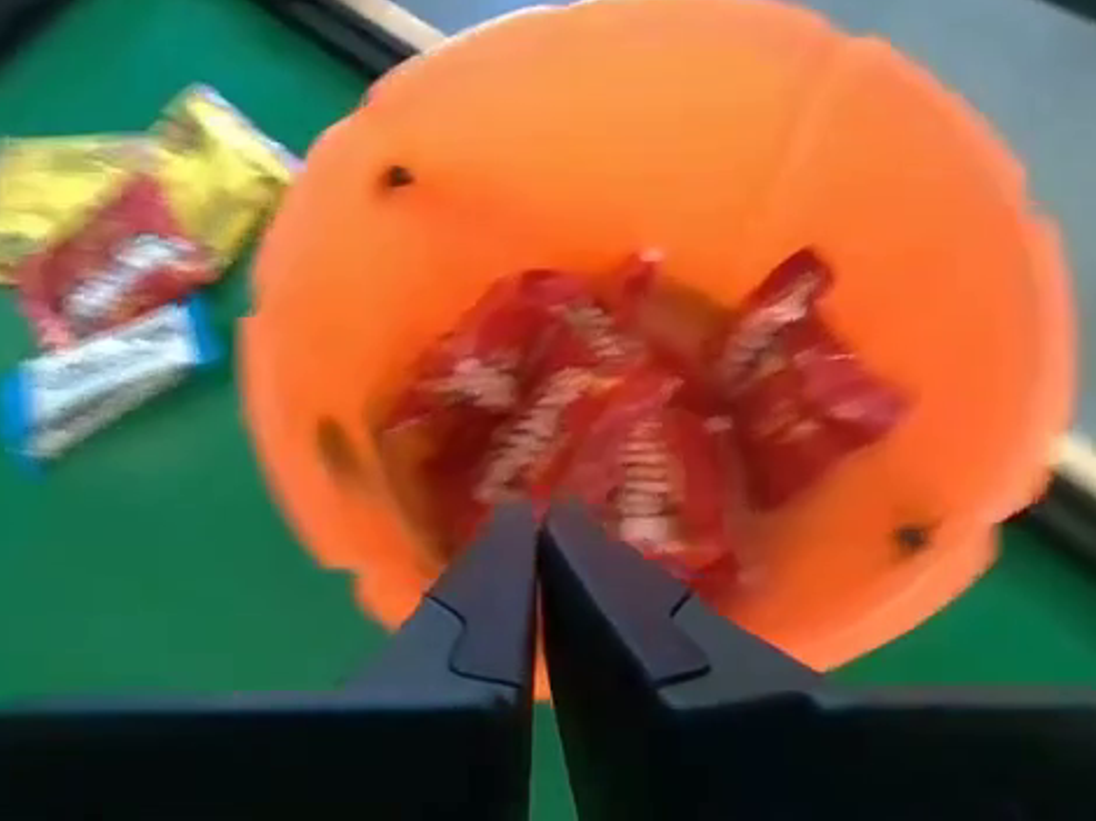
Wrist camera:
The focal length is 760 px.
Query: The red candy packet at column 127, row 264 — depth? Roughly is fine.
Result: 336 millimeters
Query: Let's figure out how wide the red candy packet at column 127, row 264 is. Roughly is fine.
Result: 80 millimeters
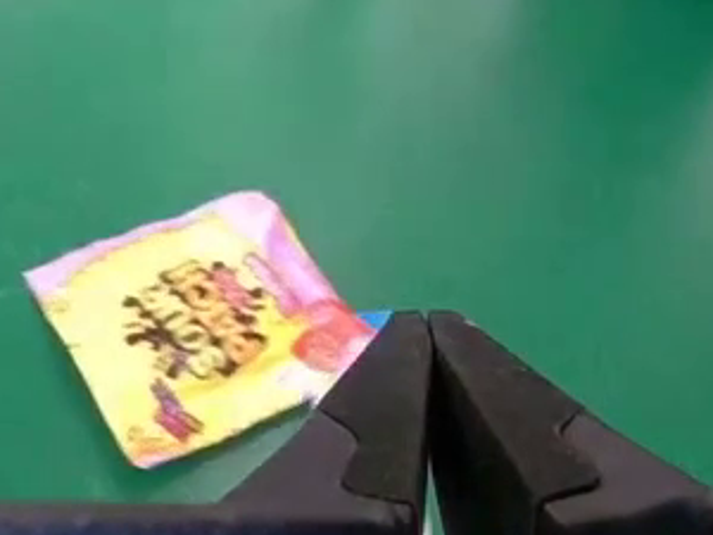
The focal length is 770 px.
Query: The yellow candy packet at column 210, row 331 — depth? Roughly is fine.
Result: 223 millimeters
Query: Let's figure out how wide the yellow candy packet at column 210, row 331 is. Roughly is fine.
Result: 76 millimeters
